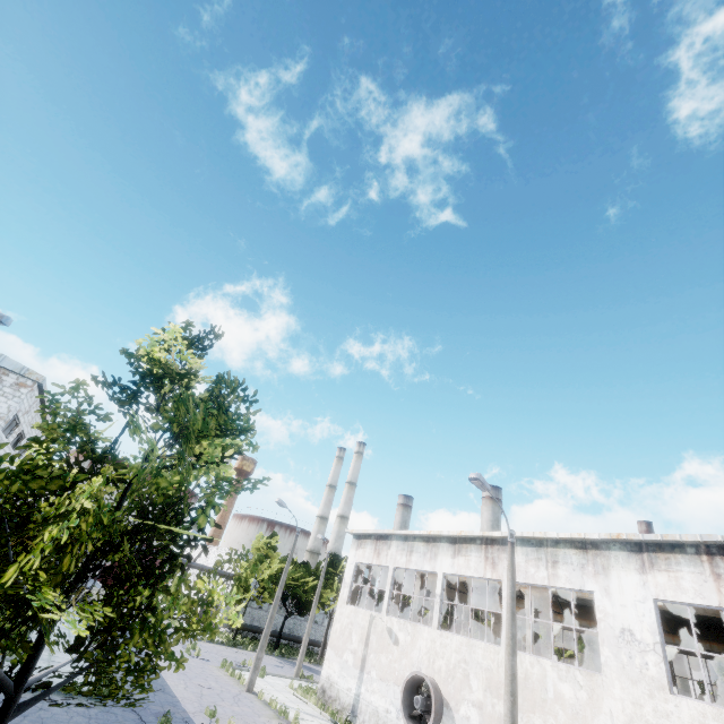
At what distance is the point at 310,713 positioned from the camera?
2039 cm

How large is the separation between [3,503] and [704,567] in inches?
735

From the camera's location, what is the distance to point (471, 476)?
13430mm

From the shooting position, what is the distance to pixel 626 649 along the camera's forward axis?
1287 centimetres

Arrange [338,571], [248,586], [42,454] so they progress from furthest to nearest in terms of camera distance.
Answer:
[338,571]
[248,586]
[42,454]

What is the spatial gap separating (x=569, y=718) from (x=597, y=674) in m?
1.89

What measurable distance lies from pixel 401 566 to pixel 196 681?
509 inches

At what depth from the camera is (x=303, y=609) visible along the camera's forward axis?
121ft

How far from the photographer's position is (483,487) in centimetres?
1338

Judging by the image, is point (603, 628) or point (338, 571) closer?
point (603, 628)

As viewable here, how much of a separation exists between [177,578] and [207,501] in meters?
1.48

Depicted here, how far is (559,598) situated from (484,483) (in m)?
25.5

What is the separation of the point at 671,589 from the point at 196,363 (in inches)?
678

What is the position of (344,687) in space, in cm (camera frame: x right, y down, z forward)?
(-103, 1911, 2127)

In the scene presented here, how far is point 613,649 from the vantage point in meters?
13.1

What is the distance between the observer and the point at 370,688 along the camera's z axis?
1991 centimetres

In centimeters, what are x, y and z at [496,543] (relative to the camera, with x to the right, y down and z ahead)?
(689, 933, 1861)

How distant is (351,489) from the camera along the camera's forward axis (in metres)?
68.2

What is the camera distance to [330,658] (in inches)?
912

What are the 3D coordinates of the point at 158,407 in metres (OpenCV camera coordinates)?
(-3.61, 0.82, 6.44)

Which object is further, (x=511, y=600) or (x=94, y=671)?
(x=511, y=600)

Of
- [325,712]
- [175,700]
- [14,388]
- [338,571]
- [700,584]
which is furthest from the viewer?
[338,571]

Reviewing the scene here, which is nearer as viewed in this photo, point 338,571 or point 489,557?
point 489,557
